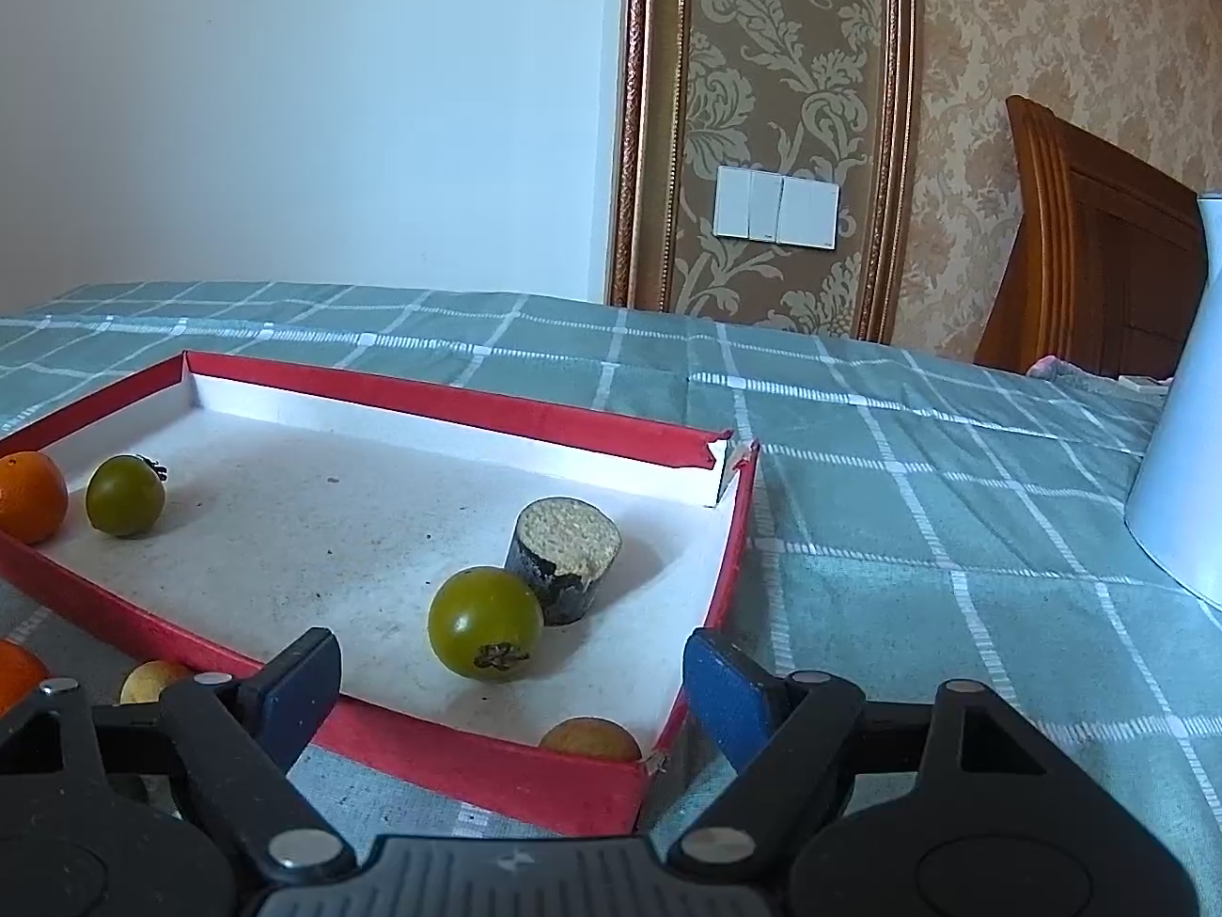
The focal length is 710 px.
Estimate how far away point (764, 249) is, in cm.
81.7
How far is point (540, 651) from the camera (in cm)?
22.2
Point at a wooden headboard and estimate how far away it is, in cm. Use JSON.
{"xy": [1084, 260], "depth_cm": 76.4}
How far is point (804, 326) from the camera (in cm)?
86.9
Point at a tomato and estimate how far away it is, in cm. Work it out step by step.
Position in the image: (485, 624)
Endpoints: (467, 678), (501, 569)
Size in pixels = sqrt((501 - 467)^2 + (678 - 569)^2) = 114 px
Physical size: about 3.4 cm
Depth = focal length * physical size / size in pixels = 710 * 3.4 / 114 = 21.2 cm
